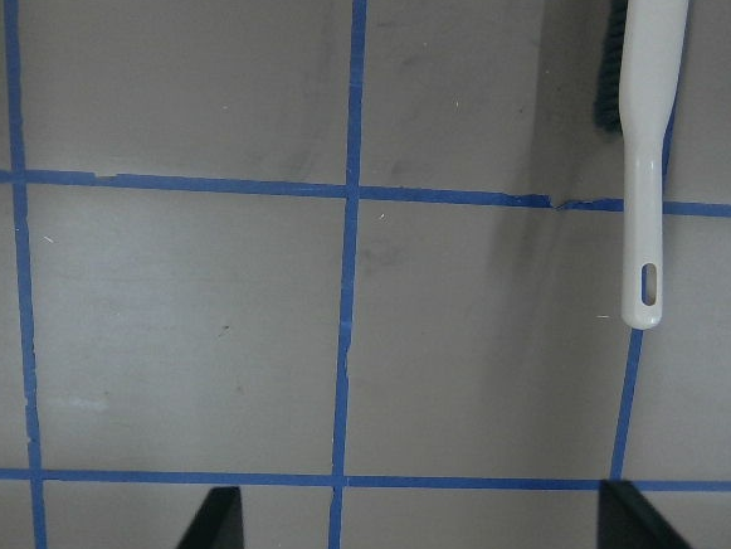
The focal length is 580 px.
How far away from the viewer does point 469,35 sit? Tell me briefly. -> 425 millimeters from the camera.
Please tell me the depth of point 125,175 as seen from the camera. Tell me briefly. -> It's about 433 millimeters away.
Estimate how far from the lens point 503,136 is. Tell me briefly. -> The depth is 439 millimeters.
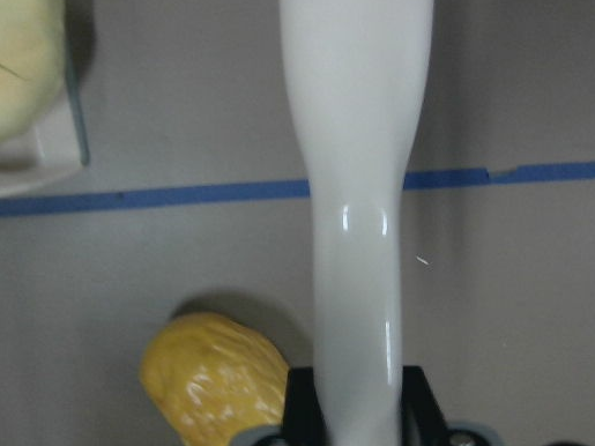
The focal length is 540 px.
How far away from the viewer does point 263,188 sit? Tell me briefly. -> 280 millimeters from the camera.
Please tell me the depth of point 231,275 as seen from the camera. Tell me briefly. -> It's about 292 millimeters away.
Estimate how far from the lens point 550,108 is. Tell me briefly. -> The depth is 272 millimeters.
